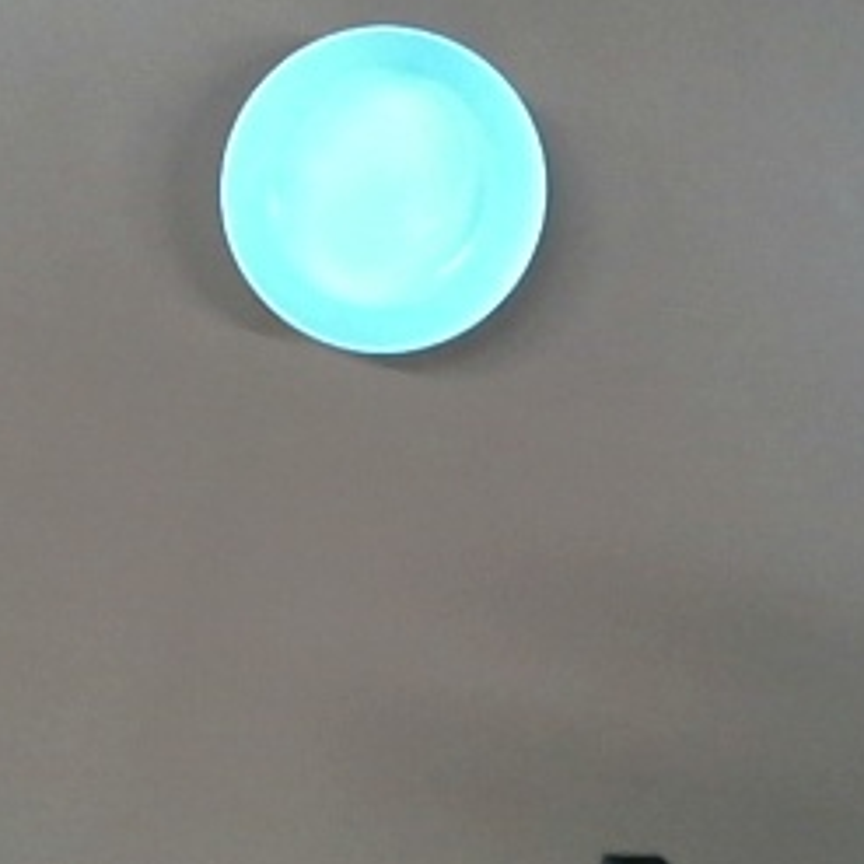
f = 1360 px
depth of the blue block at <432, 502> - can't see any blue block
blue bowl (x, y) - <386, 187>
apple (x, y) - apple not found
